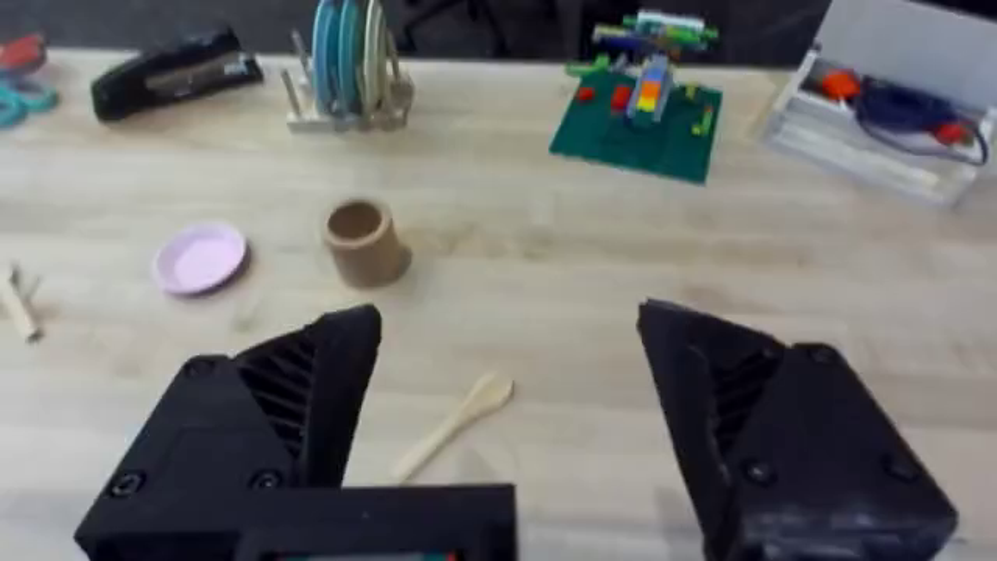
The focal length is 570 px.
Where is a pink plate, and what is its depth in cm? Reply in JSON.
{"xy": [201, 257], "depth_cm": 51.0}
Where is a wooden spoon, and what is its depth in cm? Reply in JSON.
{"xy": [452, 424], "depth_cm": 41.3}
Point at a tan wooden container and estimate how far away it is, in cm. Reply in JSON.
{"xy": [362, 242], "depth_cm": 45.0}
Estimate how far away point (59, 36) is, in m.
2.38
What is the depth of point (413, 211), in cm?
54.8
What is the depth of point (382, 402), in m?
0.43
